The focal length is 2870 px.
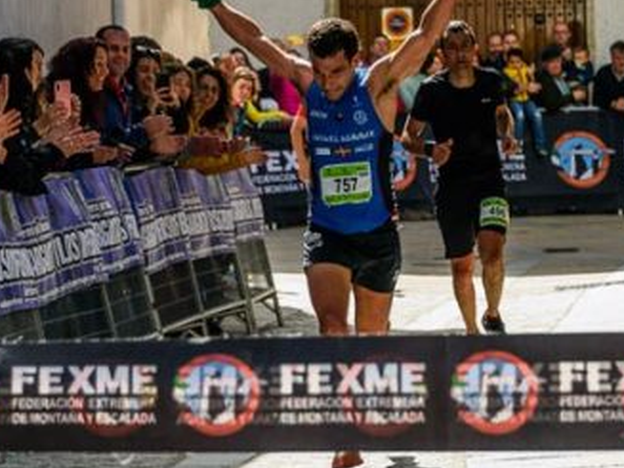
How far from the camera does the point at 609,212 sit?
32.1m

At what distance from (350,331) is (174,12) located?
12.8 m

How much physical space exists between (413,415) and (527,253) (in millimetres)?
18861

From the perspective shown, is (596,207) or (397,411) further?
(596,207)

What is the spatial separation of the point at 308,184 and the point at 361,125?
575 mm

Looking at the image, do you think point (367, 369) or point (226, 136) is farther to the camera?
point (226, 136)

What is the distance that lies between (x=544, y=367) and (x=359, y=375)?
0.48 metres

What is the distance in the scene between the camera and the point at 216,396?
25.0 ft

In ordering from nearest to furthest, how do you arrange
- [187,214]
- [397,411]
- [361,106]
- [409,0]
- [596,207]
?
[397,411] → [361,106] → [187,214] → [596,207] → [409,0]

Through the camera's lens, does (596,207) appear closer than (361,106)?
No

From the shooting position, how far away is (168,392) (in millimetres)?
7617

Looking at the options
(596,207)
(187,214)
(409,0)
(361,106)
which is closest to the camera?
(361,106)

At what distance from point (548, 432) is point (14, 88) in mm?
7484

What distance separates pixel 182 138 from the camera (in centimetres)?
1772

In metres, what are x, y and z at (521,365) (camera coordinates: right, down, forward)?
(0.55, 0.34, 7.50)

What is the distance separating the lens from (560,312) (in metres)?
19.5

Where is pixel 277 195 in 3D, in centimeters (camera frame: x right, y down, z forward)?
(-38, -42, 3150)

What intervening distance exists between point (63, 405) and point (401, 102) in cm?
2367

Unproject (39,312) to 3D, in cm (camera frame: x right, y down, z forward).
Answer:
(-132, 38, 1388)

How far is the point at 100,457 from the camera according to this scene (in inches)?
523

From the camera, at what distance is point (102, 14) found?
23.5m

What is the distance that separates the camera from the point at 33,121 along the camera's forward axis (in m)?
14.9

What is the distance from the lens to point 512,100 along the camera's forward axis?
104 ft
